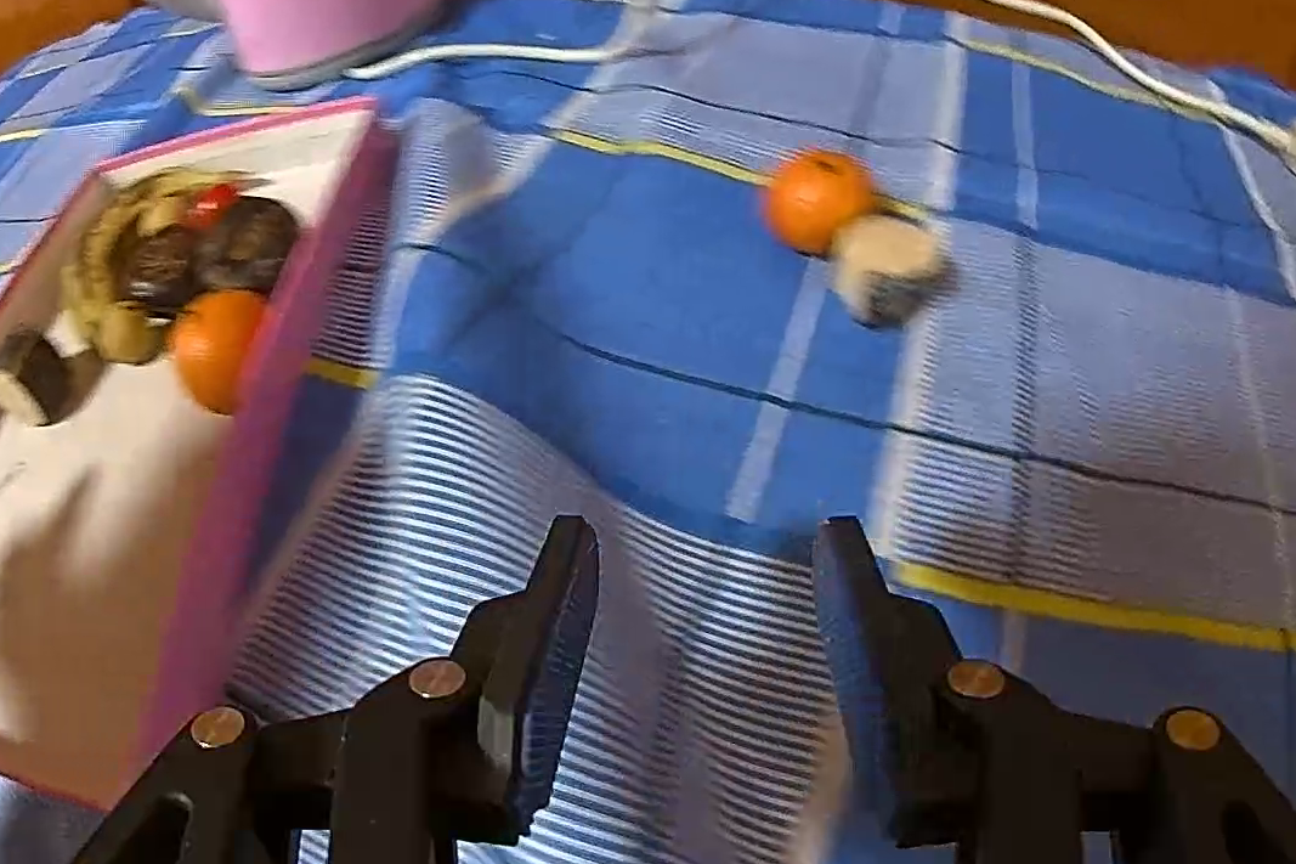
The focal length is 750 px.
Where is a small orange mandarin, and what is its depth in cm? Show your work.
Position in the image: (818, 193)
Edge pixels: (776, 234), (855, 160)
Size in pixels = √((855 - 776)² + (234 - 160)²) = 108 px
Actual size ≈ 3.8 cm
Distance from the camera = focal length × actual size / size in pixels = 750 × 3.8 / 108 = 26.4 cm
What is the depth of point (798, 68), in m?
0.359
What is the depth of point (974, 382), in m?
0.224
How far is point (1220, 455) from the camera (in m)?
0.198
